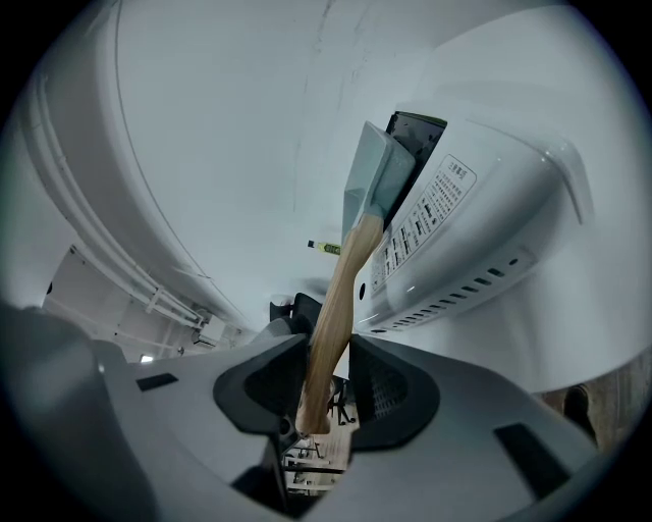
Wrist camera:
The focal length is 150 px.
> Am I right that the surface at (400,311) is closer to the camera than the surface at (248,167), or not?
yes
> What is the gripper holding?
A light wooden handle.
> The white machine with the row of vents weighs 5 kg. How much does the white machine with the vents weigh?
5 kg
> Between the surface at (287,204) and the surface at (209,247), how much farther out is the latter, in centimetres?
about 38.0 cm
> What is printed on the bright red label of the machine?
The label is white, not red.
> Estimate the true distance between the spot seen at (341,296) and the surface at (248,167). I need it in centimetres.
about 68.9 cm
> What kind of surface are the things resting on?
They are on a smooth white surface with a few faint marks.
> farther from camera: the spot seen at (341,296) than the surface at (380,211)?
no
